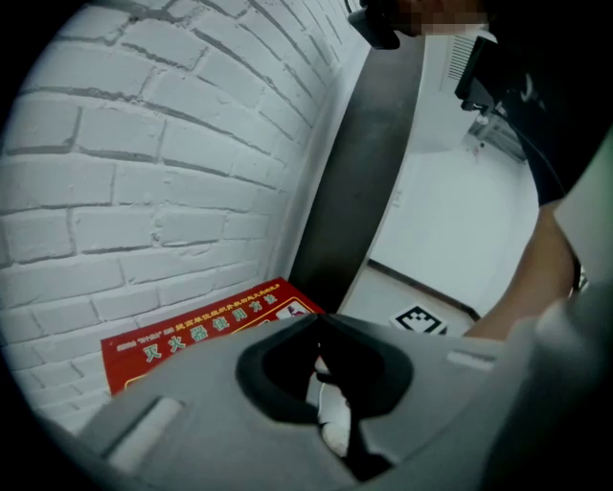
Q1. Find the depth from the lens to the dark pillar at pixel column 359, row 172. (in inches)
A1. 13.5 in

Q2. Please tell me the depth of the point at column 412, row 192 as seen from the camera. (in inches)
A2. 92.9 in

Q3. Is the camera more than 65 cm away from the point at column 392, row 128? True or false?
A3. false

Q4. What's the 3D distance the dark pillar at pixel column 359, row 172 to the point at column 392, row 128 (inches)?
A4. 6.1 in

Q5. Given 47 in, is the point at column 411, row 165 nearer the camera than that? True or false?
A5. false

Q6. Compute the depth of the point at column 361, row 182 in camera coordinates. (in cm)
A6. 34.5 cm

